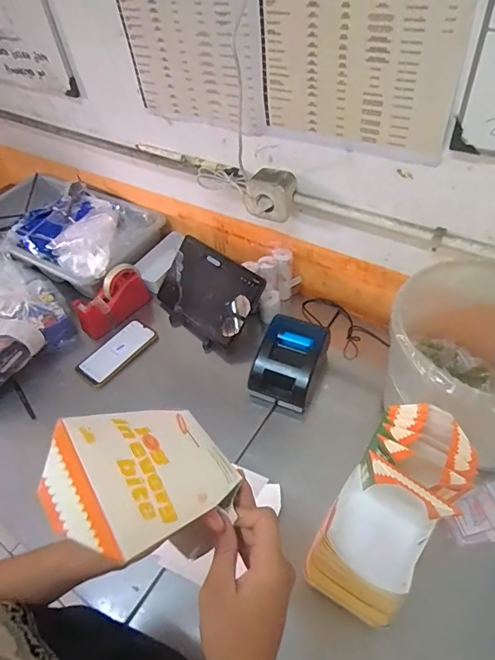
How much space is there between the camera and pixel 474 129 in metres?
0.557

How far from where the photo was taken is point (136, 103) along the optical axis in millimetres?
907

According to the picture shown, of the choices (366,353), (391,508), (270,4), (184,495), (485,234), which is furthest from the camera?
(366,353)

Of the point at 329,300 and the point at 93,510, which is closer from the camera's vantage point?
the point at 93,510

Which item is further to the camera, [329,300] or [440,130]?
[329,300]

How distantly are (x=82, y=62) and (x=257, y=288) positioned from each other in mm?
660

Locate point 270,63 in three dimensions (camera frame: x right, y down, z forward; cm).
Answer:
(3.5, -40.7, 65.3)

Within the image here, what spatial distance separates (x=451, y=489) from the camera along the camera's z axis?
1.526ft

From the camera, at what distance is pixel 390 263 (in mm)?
783

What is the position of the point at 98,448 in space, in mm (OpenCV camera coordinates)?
(-111, 88, 317)

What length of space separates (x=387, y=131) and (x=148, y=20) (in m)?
0.446

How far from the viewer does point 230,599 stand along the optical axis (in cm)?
34.0

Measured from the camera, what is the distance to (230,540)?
372 mm

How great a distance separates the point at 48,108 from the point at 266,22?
0.696 meters

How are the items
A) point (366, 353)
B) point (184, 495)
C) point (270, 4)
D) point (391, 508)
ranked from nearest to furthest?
1. point (184, 495)
2. point (391, 508)
3. point (270, 4)
4. point (366, 353)

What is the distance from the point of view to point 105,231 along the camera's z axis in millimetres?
975

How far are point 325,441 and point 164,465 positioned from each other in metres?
0.627

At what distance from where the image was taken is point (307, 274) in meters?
0.920

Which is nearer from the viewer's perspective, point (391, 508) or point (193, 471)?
point (193, 471)

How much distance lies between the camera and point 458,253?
678 mm

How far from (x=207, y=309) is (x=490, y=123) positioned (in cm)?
57.5

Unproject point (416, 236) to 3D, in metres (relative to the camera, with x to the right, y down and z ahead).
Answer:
(0.277, -0.153, 0.698)

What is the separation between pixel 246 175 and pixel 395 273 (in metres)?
0.342
